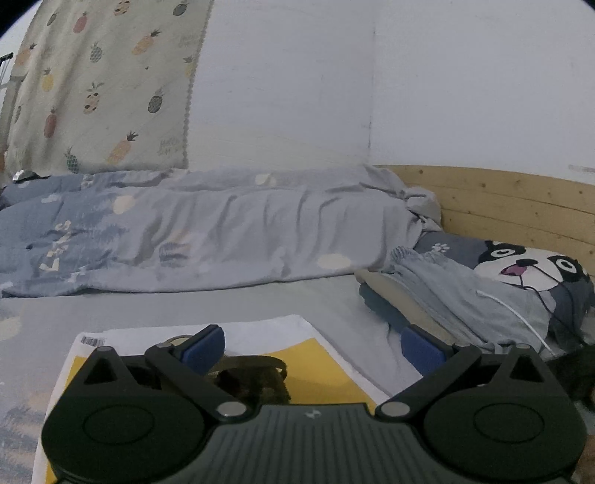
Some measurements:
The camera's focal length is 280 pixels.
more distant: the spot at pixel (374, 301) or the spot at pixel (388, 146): The spot at pixel (388, 146).
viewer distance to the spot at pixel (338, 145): 1.51 meters.
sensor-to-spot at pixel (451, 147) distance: 1.10 meters.
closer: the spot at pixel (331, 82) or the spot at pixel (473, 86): The spot at pixel (473, 86).
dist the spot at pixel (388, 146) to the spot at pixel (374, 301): 1.25 meters.
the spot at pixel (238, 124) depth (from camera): 1.22 meters.
